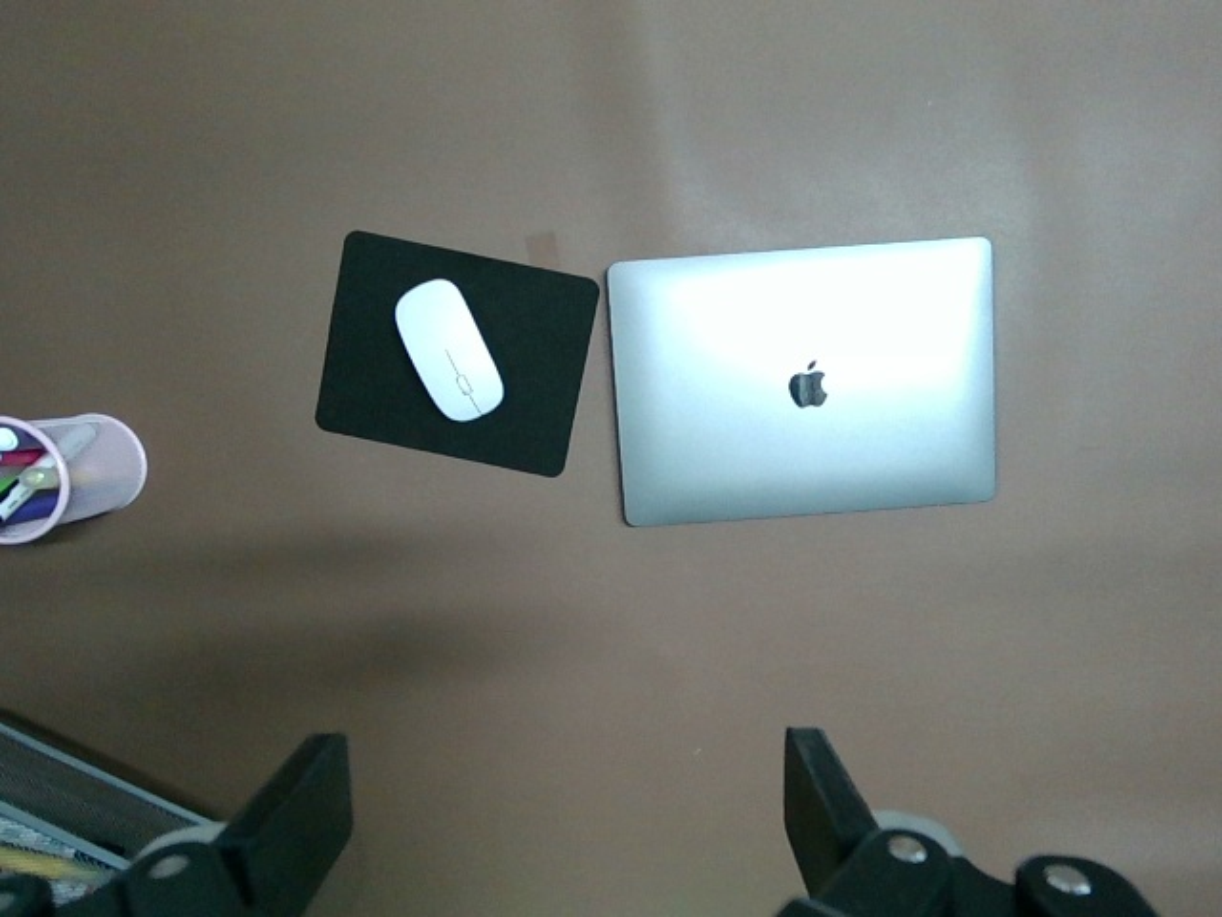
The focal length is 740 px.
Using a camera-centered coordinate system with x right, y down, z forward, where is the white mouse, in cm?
(-13.6, -10.3, 57.0)
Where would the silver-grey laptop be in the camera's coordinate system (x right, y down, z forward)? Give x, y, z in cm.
(15.8, -6.8, 58.6)
